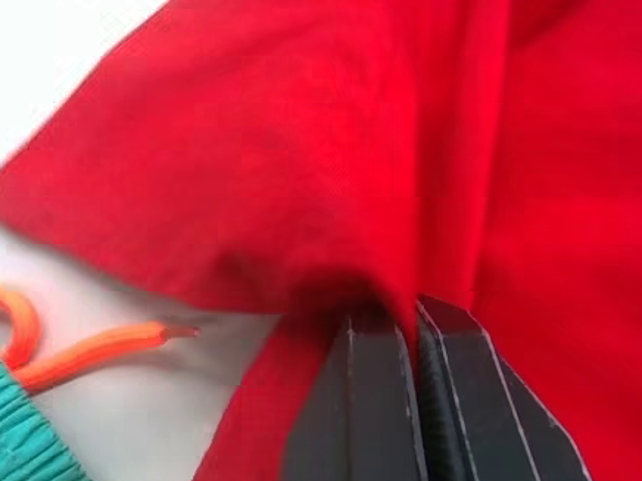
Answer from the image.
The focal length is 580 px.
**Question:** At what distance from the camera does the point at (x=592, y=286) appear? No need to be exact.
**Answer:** Roughly 10 centimetres from the viewpoint.

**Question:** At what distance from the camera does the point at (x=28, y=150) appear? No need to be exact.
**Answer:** Roughly 15 centimetres from the viewpoint.

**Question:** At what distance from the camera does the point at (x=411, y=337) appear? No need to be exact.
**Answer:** Roughly 8 centimetres from the viewpoint.

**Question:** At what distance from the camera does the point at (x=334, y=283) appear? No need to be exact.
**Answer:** Roughly 8 centimetres from the viewpoint.

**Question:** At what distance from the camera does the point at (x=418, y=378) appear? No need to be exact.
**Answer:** Roughly 7 centimetres from the viewpoint.

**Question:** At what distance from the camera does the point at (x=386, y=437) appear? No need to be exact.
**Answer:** Roughly 6 centimetres from the viewpoint.

